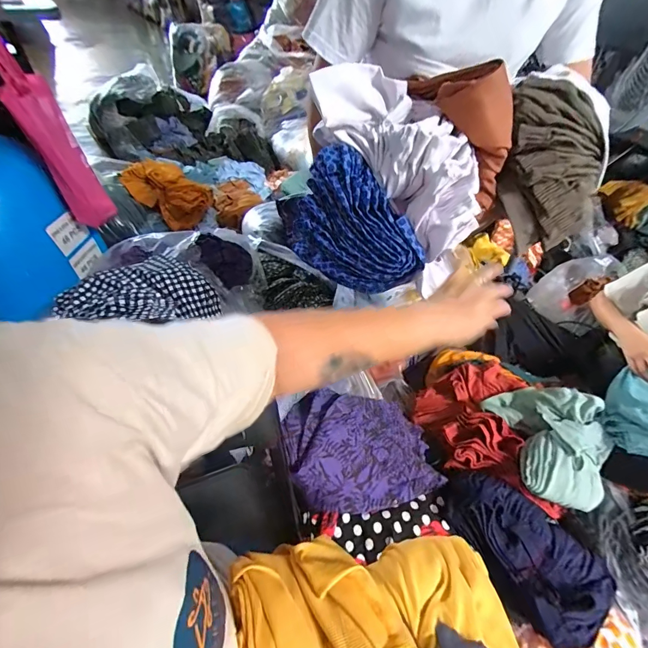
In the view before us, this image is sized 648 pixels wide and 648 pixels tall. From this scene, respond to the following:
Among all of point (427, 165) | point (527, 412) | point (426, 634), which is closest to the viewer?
point (426, 634)

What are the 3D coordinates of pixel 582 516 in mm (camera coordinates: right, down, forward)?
(623, 465, 870)

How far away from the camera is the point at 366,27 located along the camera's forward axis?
0.582m

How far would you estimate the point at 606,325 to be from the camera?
3.698ft

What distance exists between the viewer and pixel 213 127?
2.539 metres

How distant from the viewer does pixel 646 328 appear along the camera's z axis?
1.046m

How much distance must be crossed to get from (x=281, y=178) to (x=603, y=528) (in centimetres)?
184.7

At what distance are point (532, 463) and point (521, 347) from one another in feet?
1.723

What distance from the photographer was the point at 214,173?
1924 millimetres

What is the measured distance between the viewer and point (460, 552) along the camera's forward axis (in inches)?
17.54

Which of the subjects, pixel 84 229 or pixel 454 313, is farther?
pixel 84 229

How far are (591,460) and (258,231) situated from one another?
3.846ft

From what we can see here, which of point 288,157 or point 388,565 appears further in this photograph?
point 288,157

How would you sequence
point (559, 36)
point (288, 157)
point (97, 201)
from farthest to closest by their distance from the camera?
1. point (288, 157)
2. point (97, 201)
3. point (559, 36)

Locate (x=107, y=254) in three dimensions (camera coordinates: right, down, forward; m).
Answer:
(-0.712, -0.229, 1.188)

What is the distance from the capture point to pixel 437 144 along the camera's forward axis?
0.466m

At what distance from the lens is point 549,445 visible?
828 mm

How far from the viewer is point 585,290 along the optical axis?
1.507m

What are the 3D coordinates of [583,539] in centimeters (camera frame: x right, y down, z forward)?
(61.0, 50.6, 84.7)

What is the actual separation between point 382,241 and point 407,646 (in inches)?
17.85

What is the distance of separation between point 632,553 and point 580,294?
3.474ft

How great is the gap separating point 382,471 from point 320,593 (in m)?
0.472

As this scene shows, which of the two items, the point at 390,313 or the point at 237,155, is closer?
the point at 390,313
